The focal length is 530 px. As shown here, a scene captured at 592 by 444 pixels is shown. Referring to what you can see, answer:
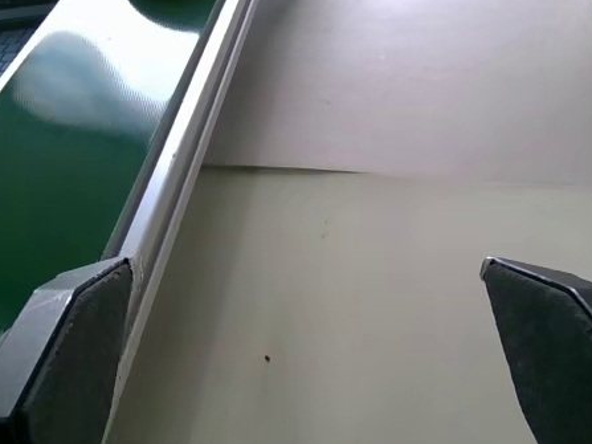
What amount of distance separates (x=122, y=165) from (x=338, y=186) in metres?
0.104

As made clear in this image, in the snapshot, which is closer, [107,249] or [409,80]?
[107,249]

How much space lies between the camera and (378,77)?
0.288 meters

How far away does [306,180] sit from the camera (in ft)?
0.790

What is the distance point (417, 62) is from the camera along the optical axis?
0.293 m

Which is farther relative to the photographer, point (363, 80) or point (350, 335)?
point (363, 80)

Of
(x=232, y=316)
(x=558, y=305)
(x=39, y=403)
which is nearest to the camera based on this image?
(x=39, y=403)

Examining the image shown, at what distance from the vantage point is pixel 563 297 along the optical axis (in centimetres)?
8.1

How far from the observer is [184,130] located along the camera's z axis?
171 mm

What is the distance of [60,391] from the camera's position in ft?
0.213

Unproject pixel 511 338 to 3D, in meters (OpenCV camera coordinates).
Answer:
(0.040, 0.021, 0.097)

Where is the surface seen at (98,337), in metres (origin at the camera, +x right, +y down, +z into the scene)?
(-0.031, 0.018, 0.080)

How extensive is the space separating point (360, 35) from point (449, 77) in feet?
0.219

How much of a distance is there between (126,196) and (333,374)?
88 millimetres

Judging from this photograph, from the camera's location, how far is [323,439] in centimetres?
15.7

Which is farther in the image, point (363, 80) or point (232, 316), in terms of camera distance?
point (363, 80)

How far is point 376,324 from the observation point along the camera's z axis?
185 mm

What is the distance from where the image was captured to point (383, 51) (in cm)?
30.5

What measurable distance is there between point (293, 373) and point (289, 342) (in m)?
0.012

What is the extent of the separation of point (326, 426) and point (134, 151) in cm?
10.6

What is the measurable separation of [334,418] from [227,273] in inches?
2.90

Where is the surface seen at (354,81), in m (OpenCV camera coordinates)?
(0.031, -0.076, 0.289)

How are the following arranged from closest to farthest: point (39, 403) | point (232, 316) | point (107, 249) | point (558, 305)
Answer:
point (39, 403) < point (558, 305) < point (107, 249) < point (232, 316)
